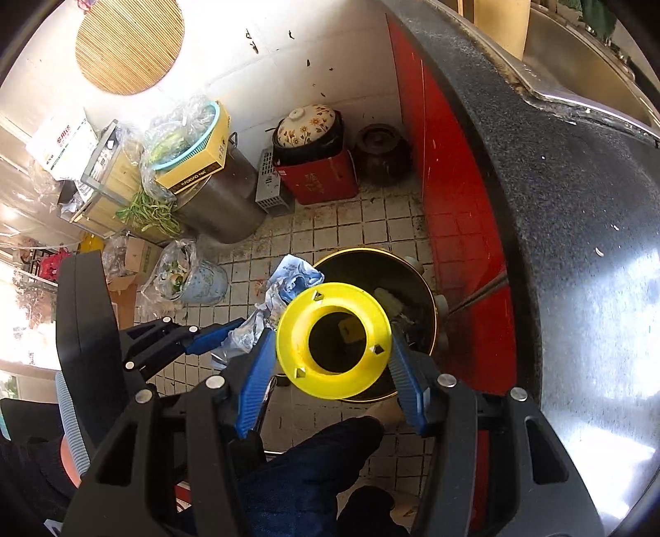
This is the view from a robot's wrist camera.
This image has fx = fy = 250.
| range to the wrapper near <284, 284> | 18.3 cm |
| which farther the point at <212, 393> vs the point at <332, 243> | the point at <332, 243> |
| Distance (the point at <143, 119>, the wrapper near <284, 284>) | 112.4 cm |
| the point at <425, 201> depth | 70.6 cm |
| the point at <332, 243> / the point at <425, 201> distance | 40.3 cm |
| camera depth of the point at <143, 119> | 69.9 cm |
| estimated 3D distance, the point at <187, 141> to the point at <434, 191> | 72.5 cm |
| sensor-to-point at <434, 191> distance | 53.3 cm |
